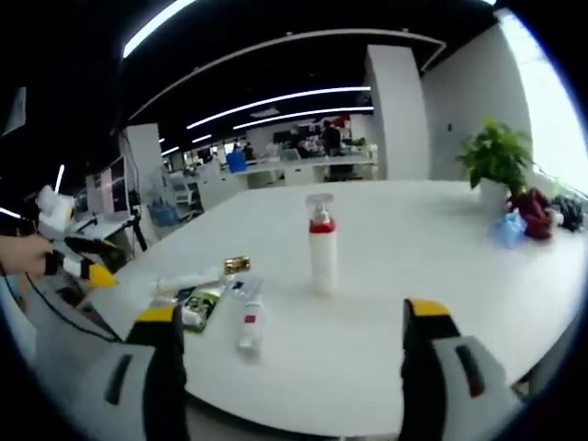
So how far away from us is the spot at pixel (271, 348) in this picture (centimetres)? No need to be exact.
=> 22 centimetres
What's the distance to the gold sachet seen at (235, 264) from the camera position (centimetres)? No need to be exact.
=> 44 centimetres
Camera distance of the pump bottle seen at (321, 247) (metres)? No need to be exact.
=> 0.28 metres
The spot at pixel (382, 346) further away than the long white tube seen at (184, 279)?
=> No
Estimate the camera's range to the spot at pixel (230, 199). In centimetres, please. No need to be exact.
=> 113 centimetres
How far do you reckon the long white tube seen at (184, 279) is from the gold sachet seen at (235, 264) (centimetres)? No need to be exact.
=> 13 centimetres
